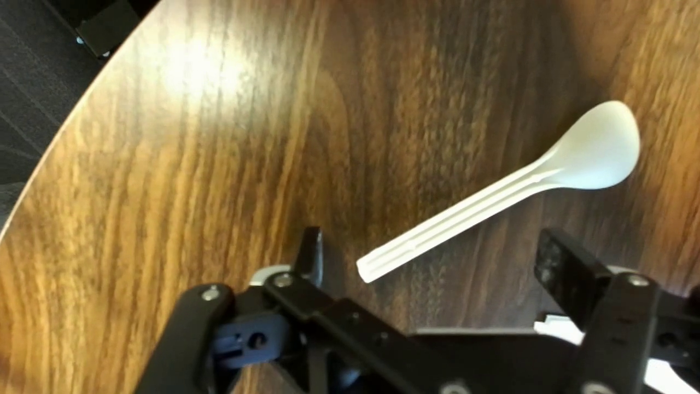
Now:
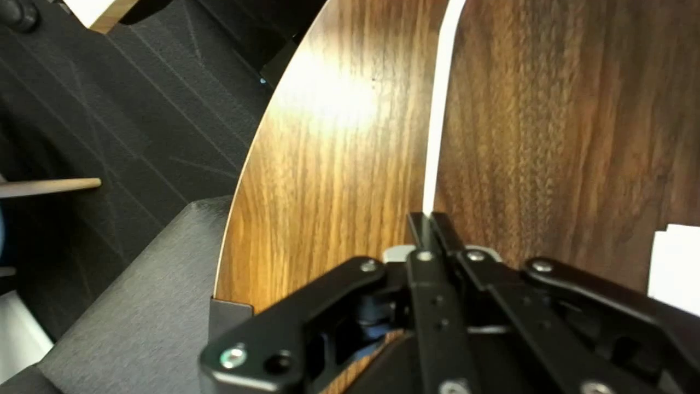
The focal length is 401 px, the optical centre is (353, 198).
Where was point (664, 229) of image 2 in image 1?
[543, 319]
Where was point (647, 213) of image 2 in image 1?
[529, 303]
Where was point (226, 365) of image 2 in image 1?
on the gripper
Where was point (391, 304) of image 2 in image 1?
on the gripper
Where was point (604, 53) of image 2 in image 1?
[510, 132]
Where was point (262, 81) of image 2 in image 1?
[79, 41]
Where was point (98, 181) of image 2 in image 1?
out of view
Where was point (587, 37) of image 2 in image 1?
[496, 111]
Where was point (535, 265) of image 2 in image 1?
on the gripper
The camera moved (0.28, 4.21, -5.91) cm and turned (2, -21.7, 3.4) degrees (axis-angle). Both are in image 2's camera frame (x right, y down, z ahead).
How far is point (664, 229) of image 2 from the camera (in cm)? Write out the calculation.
Match in image 1: (543, 319)
Lens distortion: small
Without the rotation = (543, 319) rotated by (-2, 21.7, -3.4) degrees = (800, 357)
Parallax in x = 800 - 664 = 136 px
Pixels from centre = 800 - 353 = 447 px
Depth = (focal length * move right - pixels from centre * move ahead) / parallax = (401 * 0.28 - 447 * (-5.91)) / 136 = (112.28 - (-2641.77)) / 136 = 2754.05 / 136 = 20.3 cm
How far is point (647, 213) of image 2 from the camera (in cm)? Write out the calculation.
Match in image 1: (529, 303)
Lens distortion: small
Without the rotation = (529, 303) rotated by (-2, 21.7, -3.4) degrees = (773, 334)
Parallax in x = 773 - 647 = 126 px
Pixels from centre = 773 - 353 = 420 px
Depth = (focal length * move right - pixels from centre * move ahead) / parallax = (401 * 0.28 - 420 * (-5.91)) / 126 = (112.28 - (-2482.2)) / 126 = 2594.48 / 126 = 20.6 cm
